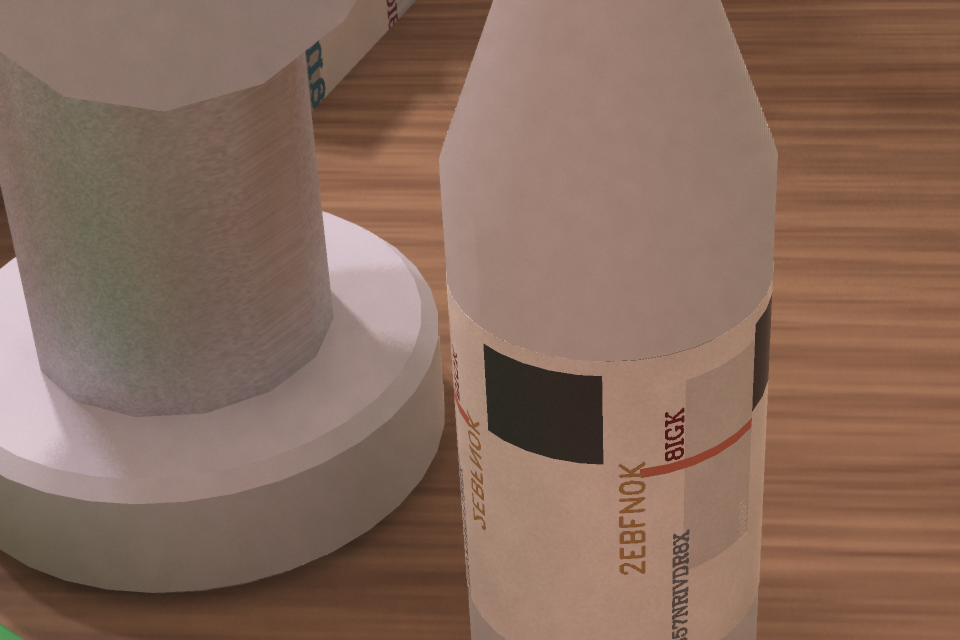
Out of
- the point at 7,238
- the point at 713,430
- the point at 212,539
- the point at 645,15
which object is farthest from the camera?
the point at 7,238

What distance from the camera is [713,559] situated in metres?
0.385

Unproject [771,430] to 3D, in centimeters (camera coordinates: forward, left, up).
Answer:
(51.5, -7.4, -2.8)

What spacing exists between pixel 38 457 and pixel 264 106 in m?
0.097

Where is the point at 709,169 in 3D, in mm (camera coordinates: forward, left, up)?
(338, -38, 25)

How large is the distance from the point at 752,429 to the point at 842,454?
13.5 centimetres

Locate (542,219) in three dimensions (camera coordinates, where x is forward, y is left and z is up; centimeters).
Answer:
(33.9, -1.0, 1.7)

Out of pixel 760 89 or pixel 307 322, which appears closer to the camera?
pixel 307 322

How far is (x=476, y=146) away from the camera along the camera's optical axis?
345 mm

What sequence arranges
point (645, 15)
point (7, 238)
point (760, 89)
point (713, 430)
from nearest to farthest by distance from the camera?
point (645, 15), point (713, 430), point (7, 238), point (760, 89)

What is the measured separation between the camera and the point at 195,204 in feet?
1.456

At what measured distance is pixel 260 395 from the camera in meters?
0.479

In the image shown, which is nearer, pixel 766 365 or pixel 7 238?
pixel 766 365

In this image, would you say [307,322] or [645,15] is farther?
[307,322]

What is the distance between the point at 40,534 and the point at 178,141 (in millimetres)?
102

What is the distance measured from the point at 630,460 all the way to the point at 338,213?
26.0cm

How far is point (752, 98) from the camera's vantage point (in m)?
0.349

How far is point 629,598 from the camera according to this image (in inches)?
15.08

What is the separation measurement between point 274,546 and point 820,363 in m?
0.158

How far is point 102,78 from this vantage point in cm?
40.0

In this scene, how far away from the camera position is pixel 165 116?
0.429 m

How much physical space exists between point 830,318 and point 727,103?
222 millimetres

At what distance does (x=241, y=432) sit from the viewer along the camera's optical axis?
46.8 cm
